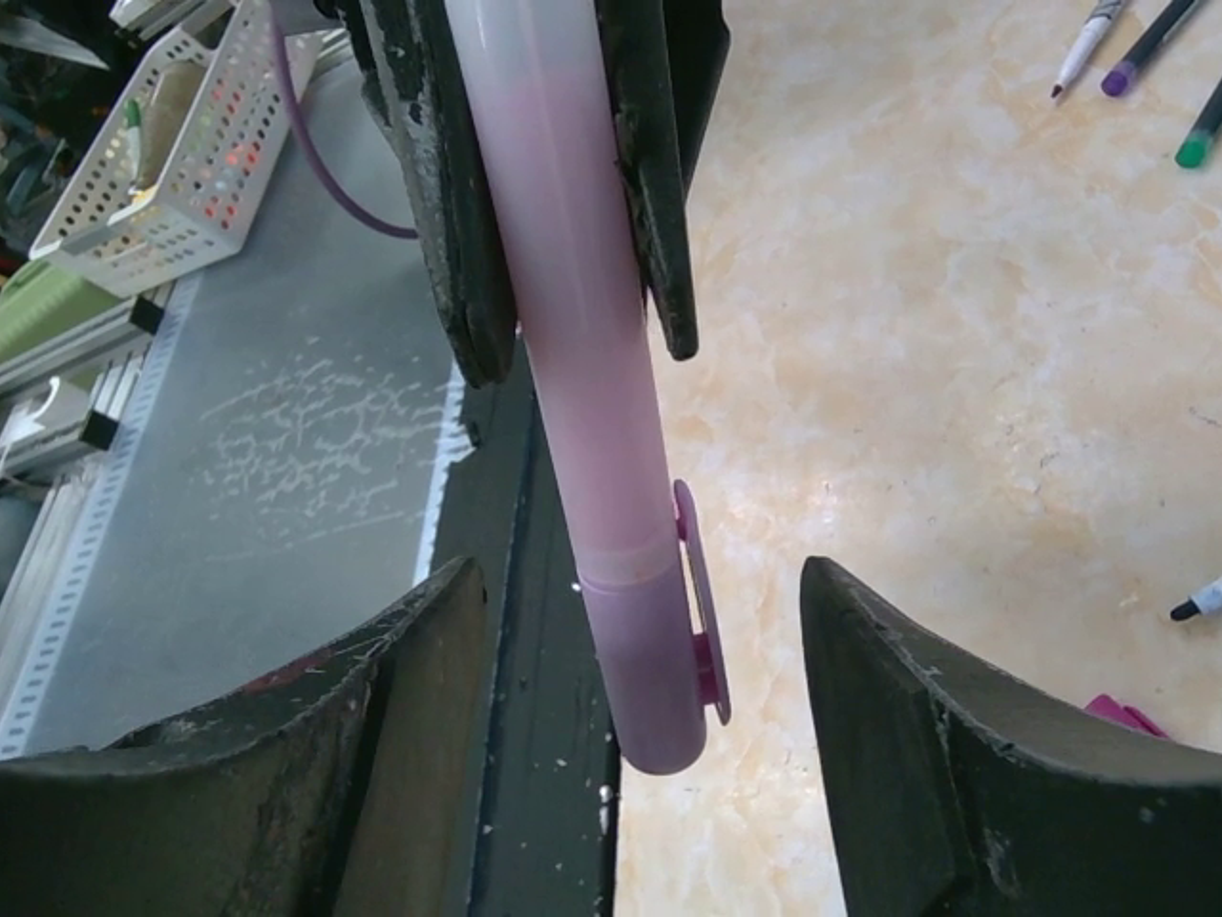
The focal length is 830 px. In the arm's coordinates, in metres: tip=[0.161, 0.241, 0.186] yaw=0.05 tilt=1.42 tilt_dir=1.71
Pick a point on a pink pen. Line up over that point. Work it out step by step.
Pink pen: pixel (526, 39)
Spot straight below the gripper: (889, 752)
Offset right in the picture ~ 0.036 m (as if seen from straight overhead; perspective puts the point's pixel left of the landing spot)
Offset up in the picture ~ 0.013 m
Picture right, in the arm's axes = (cos(yaw), sin(yaw)) = (cos(0.05), sin(0.05)) = (0.999, 0.050)
Picture up, in the arm's axes = (-sin(yaw), cos(yaw)) = (-0.050, 0.999)
Move = offset right * picture right + offset up * picture up = 0.036 * (0.999, 0.050) + 0.013 * (-0.050, 0.999) = (0.035, 0.015) m
New position = tip + move = (0.161, 0.241) + (0.035, 0.015) = (0.196, 0.256) m
Distance to move = sqrt(0.035**2 + 0.015**2) = 0.038 m
Lined up before the move (within 0.02 m)? 0.038 >= 0.02, so no
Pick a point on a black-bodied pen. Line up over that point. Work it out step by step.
Black-bodied pen: pixel (1219, 106)
Spot straight below the gripper: (889, 752)
Offset right in the picture ~ 0.165 m
Offset up in the picture ~ 0.225 m
Picture right, in the arm's axes = (cos(yaw), sin(yaw)) = (cos(0.05), sin(0.05)) = (0.999, 0.050)
Picture up, in the arm's axes = (-sin(yaw), cos(yaw)) = (-0.050, 0.999)
Move = offset right * picture right + offset up * picture up = 0.165 * (0.999, 0.050) + 0.225 * (-0.050, 0.999) = (0.154, 0.233) m
New position = tip + move = (0.161, 0.241) + (0.154, 0.233) = (0.315, 0.474) m
Distance to move = sqrt(0.154**2 + 0.233**2) = 0.279 m
Lined up before the move (within 0.02 m)? 0.279 >= 0.02, so no
